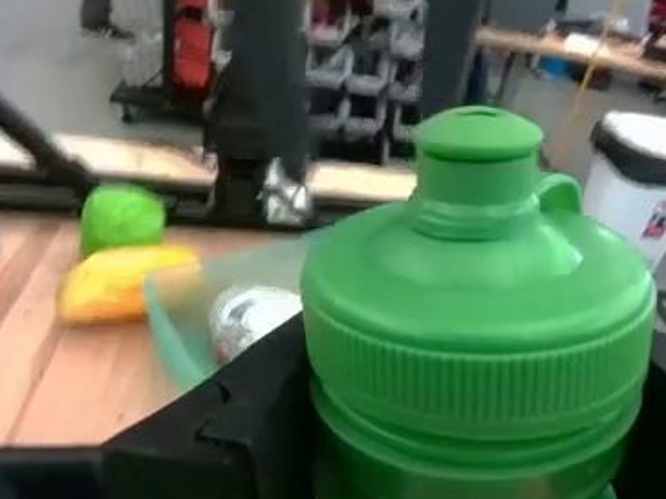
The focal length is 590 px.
the spot at pixel [633, 31]-the spot at pixel [385, 494] closer to camera: spot at pixel [385, 494]
distance camera to the spot at pixel [397, 112] (m): 2.29
Euclidean distance the spot at pixel [200, 306] to the spot at pixel [633, 31] (m): 2.40
Euclidean distance the spot at pixel [617, 159] to the spot at pixel [529, 452] (m): 2.11
further back: the spot at pixel [198, 10] or the spot at pixel [529, 452]: spot at pixel [198, 10]
